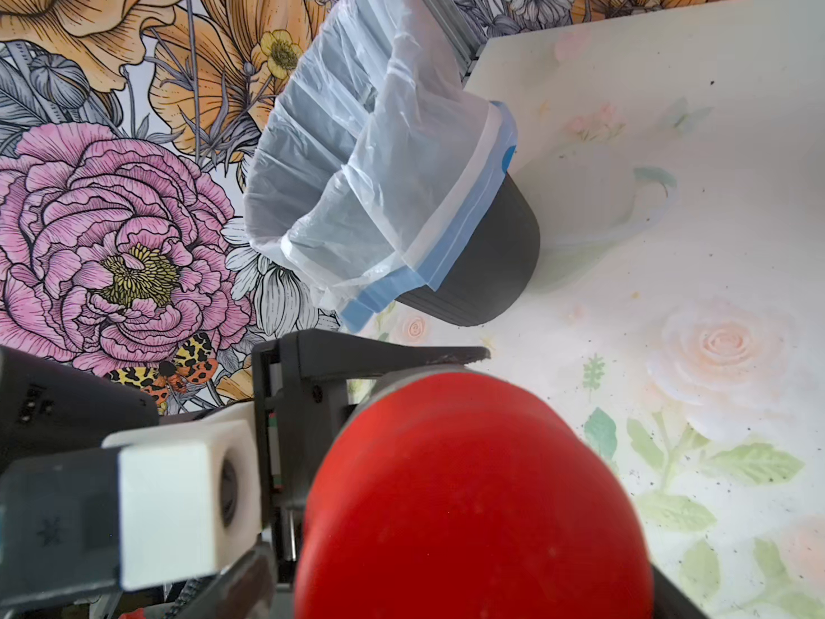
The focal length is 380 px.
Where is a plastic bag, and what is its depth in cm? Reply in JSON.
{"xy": [383, 153], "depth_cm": 25.4}
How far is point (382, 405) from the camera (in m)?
0.075
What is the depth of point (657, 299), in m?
0.369
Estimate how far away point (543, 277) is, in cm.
45.6
